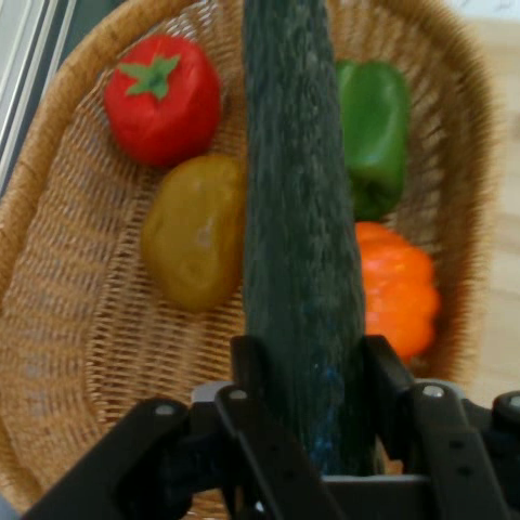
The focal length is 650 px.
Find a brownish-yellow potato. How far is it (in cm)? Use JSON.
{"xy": [194, 232], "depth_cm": 37.0}
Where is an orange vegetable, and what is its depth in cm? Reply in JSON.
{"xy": [397, 286], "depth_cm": 30.9}
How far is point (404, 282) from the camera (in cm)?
31.1
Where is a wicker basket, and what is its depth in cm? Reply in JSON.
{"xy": [49, 326], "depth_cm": 40.7}
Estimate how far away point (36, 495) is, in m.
0.323
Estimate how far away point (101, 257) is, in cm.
42.9
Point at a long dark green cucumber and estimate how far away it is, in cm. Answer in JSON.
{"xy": [297, 217], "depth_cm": 17.7}
